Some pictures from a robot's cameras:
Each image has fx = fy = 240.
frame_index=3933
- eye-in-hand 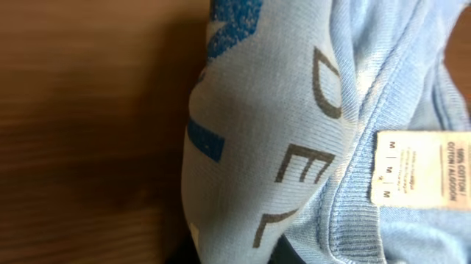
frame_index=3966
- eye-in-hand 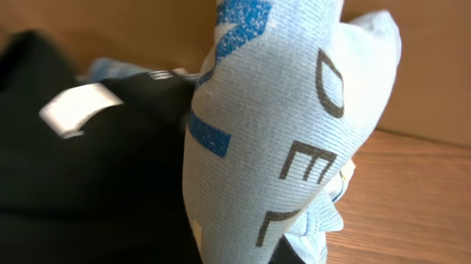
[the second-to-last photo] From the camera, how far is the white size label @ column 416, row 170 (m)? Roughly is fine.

The depth is 0.15 m.

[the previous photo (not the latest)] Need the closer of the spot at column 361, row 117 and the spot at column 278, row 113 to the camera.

Looks like the spot at column 278, row 113.

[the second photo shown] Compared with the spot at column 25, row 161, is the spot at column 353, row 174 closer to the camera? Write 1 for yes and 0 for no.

0

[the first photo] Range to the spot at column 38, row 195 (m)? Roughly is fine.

0.10 m.

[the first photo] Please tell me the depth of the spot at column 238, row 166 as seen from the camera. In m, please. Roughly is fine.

About 0.07 m from the camera.

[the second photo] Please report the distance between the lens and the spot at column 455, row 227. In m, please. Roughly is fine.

That's 0.32 m.

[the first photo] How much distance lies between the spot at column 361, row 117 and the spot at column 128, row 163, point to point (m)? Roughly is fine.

roughly 0.13 m

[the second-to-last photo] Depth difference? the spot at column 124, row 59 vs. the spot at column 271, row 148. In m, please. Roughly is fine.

0.05 m farther.

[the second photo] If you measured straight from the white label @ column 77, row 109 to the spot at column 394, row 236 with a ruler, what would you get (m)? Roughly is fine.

It's about 0.37 m.

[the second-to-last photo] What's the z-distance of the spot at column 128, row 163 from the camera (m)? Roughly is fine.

About 0.11 m.

